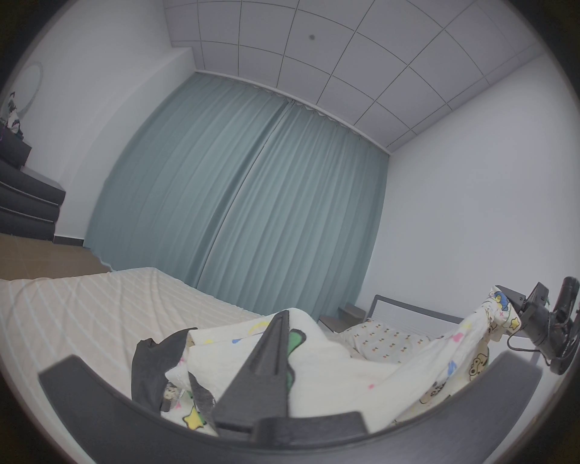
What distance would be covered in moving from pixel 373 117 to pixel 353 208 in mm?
1266

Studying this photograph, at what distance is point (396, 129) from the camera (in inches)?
62.63

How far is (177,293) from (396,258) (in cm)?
185.7

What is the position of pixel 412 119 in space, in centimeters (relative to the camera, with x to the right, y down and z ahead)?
(151.9, -137.4, 133.6)

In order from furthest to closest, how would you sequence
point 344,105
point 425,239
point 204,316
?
point 344,105
point 425,239
point 204,316

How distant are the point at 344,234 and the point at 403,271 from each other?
723 millimetres

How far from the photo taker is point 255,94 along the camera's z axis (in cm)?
166.3

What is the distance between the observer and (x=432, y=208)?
43.99 inches

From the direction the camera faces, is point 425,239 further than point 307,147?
No

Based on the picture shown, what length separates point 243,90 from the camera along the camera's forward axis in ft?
5.354

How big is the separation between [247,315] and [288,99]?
2.532 metres

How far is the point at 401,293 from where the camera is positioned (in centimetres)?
113.4

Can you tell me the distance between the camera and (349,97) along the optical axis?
4.879ft

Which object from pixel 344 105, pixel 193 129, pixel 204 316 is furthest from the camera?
pixel 344 105

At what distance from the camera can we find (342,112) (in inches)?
68.59

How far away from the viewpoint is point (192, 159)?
140.4 centimetres

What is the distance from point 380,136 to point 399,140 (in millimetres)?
275

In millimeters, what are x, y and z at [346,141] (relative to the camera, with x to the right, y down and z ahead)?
(779, -1216, 1868)

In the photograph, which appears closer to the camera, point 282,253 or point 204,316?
point 204,316

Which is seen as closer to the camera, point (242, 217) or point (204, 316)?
point (204, 316)

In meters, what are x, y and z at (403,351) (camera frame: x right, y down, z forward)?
(0.712, 0.750, 0.683)

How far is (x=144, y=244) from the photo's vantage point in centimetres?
121.4

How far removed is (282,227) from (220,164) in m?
0.913
